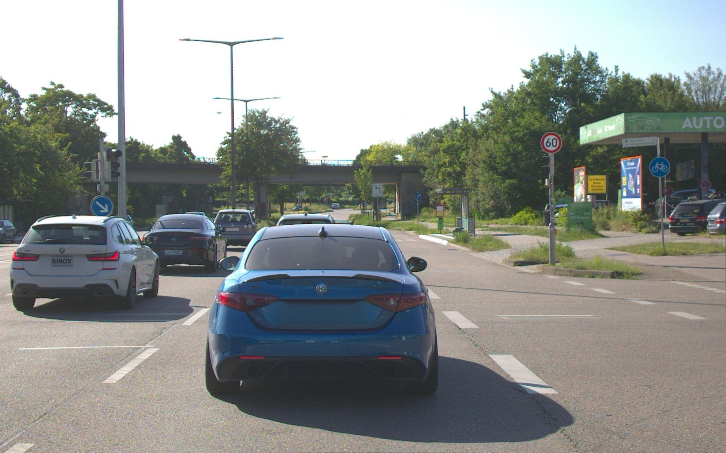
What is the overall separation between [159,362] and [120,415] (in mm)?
3446

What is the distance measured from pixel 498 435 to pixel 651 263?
25872mm

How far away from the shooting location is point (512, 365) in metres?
12.9

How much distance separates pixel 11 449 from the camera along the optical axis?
8.29 m

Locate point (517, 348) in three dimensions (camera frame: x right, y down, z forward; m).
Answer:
(1.76, 1.41, 14.47)

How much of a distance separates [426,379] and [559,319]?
9072 millimetres

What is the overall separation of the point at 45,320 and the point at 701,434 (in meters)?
11.3

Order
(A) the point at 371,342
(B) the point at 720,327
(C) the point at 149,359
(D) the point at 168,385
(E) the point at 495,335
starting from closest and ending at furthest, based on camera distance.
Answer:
(A) the point at 371,342, (D) the point at 168,385, (C) the point at 149,359, (E) the point at 495,335, (B) the point at 720,327

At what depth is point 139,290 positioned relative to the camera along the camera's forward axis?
19.7 metres

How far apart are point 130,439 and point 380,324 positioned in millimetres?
2006

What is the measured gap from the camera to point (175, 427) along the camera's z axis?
922 centimetres

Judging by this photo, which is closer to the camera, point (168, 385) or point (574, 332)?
point (168, 385)

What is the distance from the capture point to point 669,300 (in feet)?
72.3

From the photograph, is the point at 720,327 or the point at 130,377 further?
the point at 720,327

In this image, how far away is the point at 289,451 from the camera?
845 centimetres

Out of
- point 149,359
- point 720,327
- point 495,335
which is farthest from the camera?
point 720,327

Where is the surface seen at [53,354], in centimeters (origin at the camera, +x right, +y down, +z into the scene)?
(-324, 139, 1368)

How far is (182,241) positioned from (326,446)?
22643 mm

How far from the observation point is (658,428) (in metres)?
9.25

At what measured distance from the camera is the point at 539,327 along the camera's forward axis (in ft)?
55.8

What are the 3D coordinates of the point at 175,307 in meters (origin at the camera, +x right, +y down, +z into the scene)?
(-2.90, 1.33, 20.25)

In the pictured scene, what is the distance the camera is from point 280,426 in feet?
30.5
